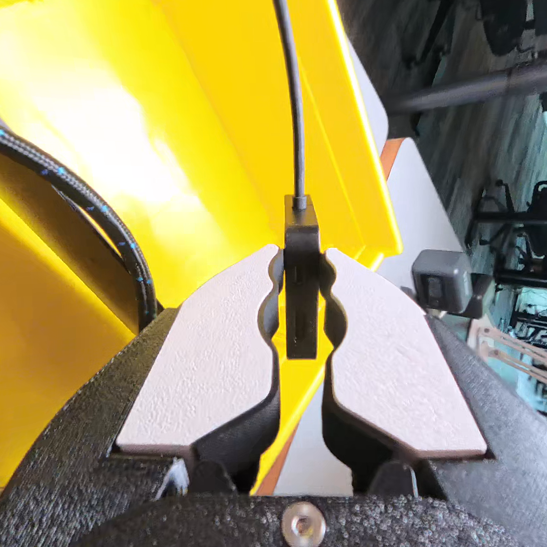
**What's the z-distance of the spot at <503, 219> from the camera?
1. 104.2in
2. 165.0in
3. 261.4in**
1

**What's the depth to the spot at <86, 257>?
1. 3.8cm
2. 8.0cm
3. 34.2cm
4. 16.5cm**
4

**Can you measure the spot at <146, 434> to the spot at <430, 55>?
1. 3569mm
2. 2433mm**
2

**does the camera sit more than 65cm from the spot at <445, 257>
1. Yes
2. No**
2

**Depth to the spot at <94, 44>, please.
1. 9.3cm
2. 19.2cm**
2

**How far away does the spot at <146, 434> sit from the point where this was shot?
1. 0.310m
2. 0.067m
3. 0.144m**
2

